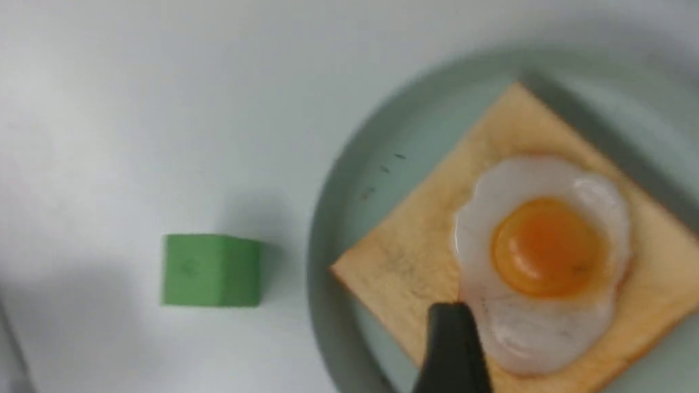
[request] Which sits further from the lens, the point at column 599, row 85 or the point at column 399, row 30? Answer in a sentence.
[reply] As for the point at column 399, row 30 and the point at column 599, row 85, the farther away is the point at column 399, row 30.
[request] Could you work out the distance between the point at column 599, row 85 and the point at column 399, row 30? Answer in a sentence.
[reply] The direct distance between the point at column 599, row 85 and the point at column 399, row 30 works out to 9.6cm.
[request] How much more remote from the camera is the point at column 129, row 7 than the point at column 306, row 119? Answer in a sentence.
[reply] Compared with the point at column 306, row 119, the point at column 129, row 7 is farther from the lens by 5.7cm.
[request] How far away does the point at column 538, row 141 sit from the point where this was shot? Answer in a sentence.
[reply] The point at column 538, row 141 lies at roughly 24.9cm from the camera.
